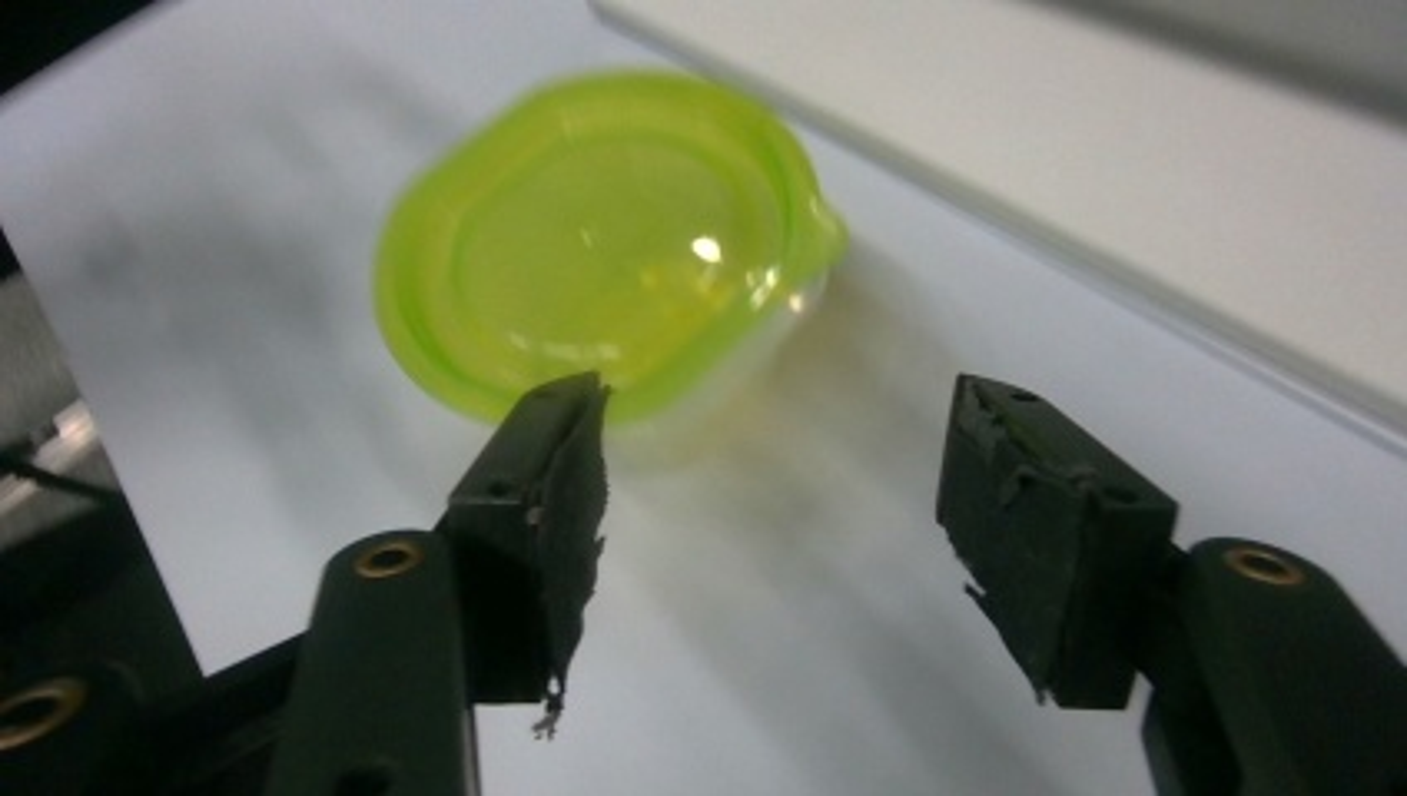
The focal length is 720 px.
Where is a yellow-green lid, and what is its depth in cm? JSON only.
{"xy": [598, 233], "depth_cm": 17.1}
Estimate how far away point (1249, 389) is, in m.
0.18
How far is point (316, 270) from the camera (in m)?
0.28
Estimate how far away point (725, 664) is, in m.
0.17
